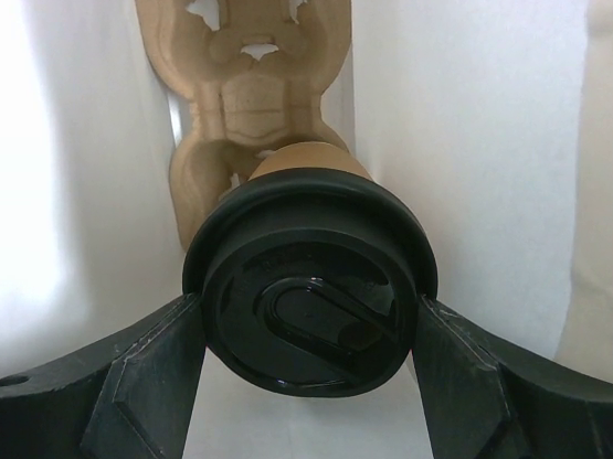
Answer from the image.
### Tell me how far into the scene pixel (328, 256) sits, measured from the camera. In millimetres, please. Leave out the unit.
125

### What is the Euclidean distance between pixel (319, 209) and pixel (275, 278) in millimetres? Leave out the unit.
24

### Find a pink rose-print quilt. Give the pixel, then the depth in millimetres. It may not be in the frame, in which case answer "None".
None

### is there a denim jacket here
no

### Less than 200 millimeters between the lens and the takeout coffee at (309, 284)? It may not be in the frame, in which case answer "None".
yes

